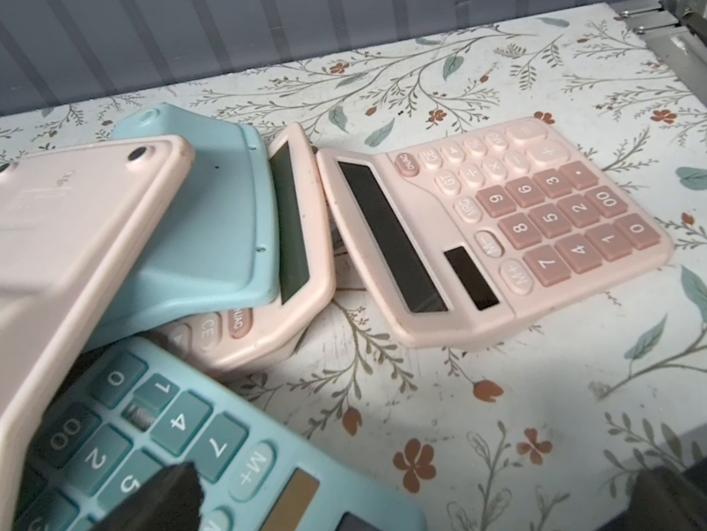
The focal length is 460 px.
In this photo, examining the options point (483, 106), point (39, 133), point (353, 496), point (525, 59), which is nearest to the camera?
point (353, 496)

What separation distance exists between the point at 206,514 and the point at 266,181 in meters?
0.129

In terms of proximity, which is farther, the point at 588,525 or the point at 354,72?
the point at 354,72

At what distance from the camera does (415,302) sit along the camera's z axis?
17.9cm

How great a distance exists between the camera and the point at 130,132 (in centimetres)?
24.3

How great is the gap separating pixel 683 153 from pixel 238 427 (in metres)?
0.269

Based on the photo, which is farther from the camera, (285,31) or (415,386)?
(285,31)

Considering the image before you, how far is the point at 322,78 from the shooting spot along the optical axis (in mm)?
370

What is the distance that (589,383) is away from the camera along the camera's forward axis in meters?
0.181

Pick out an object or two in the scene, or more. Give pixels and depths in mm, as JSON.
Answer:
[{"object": "pink calculator", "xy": [508, 223], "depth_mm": 210}]

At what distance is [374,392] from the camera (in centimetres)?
20.3

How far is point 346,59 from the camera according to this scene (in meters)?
0.384

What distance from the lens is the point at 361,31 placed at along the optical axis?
0.399 m

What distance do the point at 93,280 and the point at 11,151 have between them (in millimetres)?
302

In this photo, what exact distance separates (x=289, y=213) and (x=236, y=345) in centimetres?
5.9

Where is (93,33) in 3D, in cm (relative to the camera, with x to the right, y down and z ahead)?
(-21.6, -18.5, 41.2)

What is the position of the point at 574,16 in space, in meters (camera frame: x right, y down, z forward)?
(0.190, -0.200, 0.357)

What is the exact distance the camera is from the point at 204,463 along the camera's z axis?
0.171 meters
